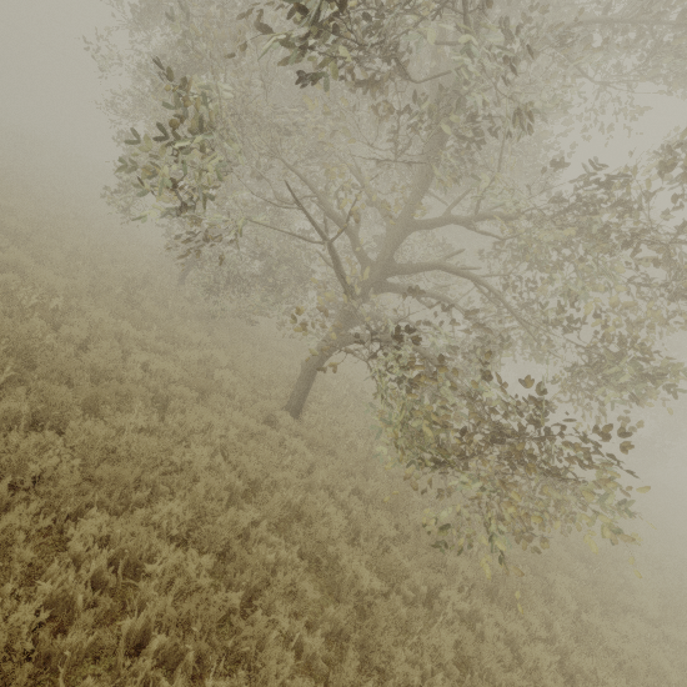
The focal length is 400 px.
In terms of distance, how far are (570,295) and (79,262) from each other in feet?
42.9

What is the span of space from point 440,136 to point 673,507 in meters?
24.3

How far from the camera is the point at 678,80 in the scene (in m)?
6.75

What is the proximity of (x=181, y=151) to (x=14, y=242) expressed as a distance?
11.4 m

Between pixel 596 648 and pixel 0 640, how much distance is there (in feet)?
27.9

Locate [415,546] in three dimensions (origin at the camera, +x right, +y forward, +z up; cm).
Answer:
(130, 709, -362)

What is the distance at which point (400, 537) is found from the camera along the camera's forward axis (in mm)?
7302

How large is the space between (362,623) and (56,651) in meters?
3.08

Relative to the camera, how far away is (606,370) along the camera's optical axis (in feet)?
22.1

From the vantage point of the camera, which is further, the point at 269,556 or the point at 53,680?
the point at 269,556

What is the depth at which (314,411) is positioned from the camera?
10.2 m

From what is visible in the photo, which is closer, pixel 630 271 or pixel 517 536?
pixel 517 536

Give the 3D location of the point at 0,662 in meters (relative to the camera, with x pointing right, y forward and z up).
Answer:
(-2.79, 3.44, -2.61)

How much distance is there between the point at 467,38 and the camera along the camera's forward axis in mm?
4225

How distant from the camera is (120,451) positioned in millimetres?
5807

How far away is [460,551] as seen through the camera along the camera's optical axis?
18.9ft

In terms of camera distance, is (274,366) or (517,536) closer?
(517,536)

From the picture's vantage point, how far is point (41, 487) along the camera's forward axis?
4.63 m

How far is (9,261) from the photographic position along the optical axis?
1021 centimetres

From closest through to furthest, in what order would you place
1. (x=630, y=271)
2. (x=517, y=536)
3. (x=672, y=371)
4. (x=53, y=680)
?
(x=53, y=680)
(x=517, y=536)
(x=672, y=371)
(x=630, y=271)

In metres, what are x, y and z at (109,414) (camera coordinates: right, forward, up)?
(-3.67, 6.53, -1.11)

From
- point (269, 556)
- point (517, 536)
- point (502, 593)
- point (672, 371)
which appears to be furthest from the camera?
point (502, 593)
